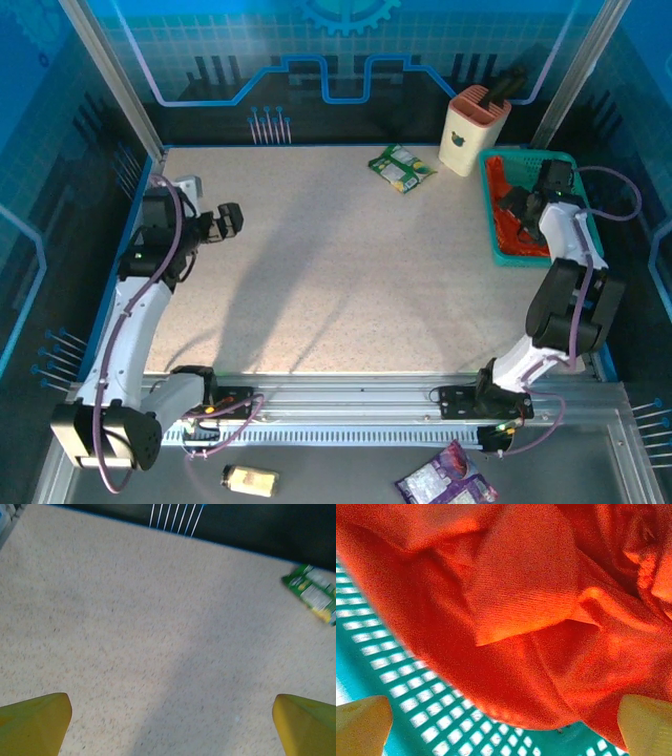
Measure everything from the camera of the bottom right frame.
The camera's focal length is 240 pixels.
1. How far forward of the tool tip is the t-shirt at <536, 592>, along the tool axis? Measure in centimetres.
About 4.7 centimetres.
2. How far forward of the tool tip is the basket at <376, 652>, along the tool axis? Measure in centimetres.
About 5.6 centimetres.
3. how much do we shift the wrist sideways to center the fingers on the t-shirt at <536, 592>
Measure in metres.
0.016 metres right to line up with the t-shirt at <536, 592>.
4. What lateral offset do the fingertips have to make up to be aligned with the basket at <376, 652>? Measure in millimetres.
79 millimetres left, approximately.
